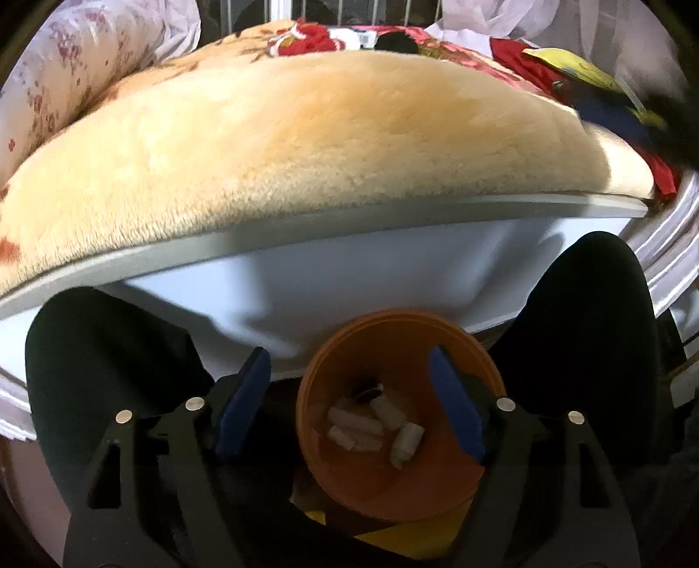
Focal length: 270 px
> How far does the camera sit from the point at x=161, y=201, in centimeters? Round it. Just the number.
9
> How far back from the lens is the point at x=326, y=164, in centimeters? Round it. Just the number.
11
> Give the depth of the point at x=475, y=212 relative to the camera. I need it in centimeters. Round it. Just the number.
16
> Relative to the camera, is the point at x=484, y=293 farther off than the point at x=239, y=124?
yes
